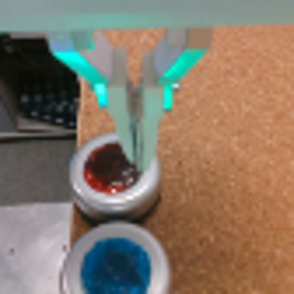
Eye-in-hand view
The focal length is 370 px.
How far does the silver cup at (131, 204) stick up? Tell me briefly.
I'd say 4.0 cm.
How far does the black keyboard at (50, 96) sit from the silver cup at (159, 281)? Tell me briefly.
~152.7 cm
